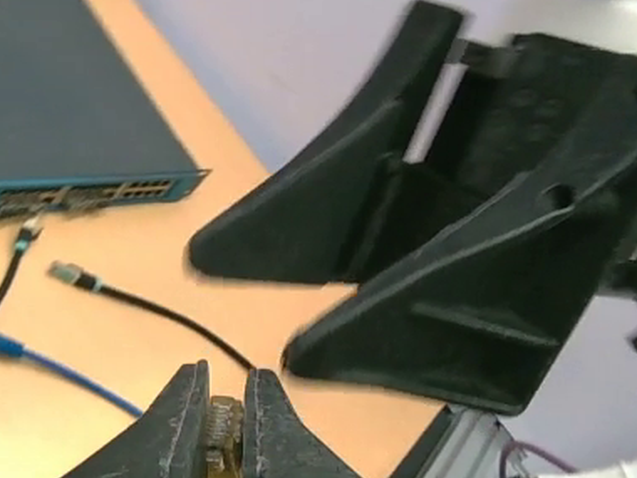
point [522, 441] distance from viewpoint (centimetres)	81.5
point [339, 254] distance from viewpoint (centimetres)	22.7
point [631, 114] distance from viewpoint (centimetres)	17.3
